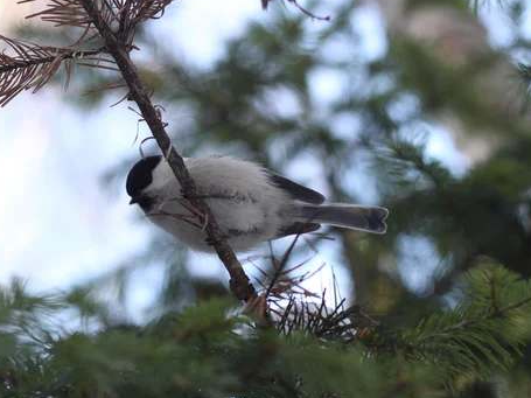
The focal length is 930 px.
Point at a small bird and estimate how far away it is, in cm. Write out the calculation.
Pixel: (240, 202)
Endpoints: (126, 188), (385, 223)
Span in pixels = sqrt((385 - 126)**2 + (223 - 188)**2) = 261 px
True span ~ 11.2 cm
Depth = focal length * true span / span in pixels = 930 * 11.2 / 261 = 39.9 cm
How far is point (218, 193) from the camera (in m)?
0.383
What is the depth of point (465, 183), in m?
0.399
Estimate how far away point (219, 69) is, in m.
0.471
